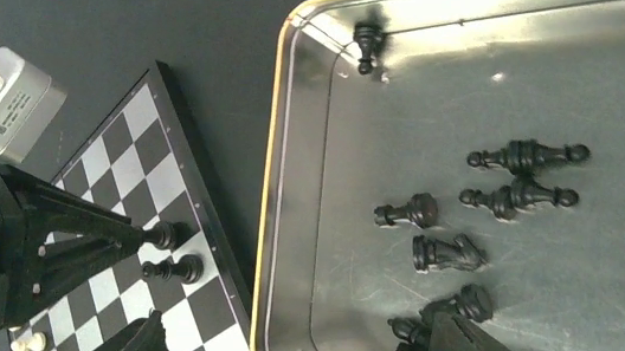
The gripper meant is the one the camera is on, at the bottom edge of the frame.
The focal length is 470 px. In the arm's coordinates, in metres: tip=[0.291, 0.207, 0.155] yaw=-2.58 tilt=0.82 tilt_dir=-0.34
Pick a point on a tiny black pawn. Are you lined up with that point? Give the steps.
Tiny black pawn: pixel (188, 267)
Going straight down, the gripper lands at: (462, 294)
Offset right in the picture ~ -0.162 m
Offset up in the picture ~ 0.010 m
Picture right, in the arm's axes = (cos(yaw), sin(yaw)) = (cos(-2.58), sin(-2.58)) = (-0.846, -0.533)
Picture up, in the arm's axes = (-sin(yaw), cos(yaw)) = (0.533, -0.846)
Move = offset right * picture right + offset up * picture up = -0.162 * (-0.846, -0.533) + 0.010 * (0.533, -0.846) = (0.142, 0.078) m
New position = tip + move = (0.291, 0.207) + (0.142, 0.078) = (0.433, 0.285) m
Distance to move = sqrt(0.142**2 + 0.078**2) = 0.162 m
Lined up (within 0.02 m)? 0.162 >= 0.02, so no
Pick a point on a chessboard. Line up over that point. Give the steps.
Chessboard: pixel (136, 167)
Going straight down, the gripper lands at: (462, 294)
Offset right in the picture ~ -0.229 m
Offset up in the picture ~ 0.081 m
Picture right, in the arm's axes = (cos(yaw), sin(yaw)) = (cos(-2.58), sin(-2.58)) = (-0.846, -0.533)
Picture up, in the arm's axes = (-sin(yaw), cos(yaw)) = (0.533, -0.846)
Move = offset right * picture right + offset up * picture up = -0.229 * (-0.846, -0.533) + 0.081 * (0.533, -0.846) = (0.237, 0.054) m
New position = tip + move = (0.291, 0.207) + (0.237, 0.054) = (0.528, 0.261) m
Distance to move = sqrt(0.237**2 + 0.054**2) = 0.243 m
Lined up to begin with (within 0.02 m)? 0.243 >= 0.02, so no
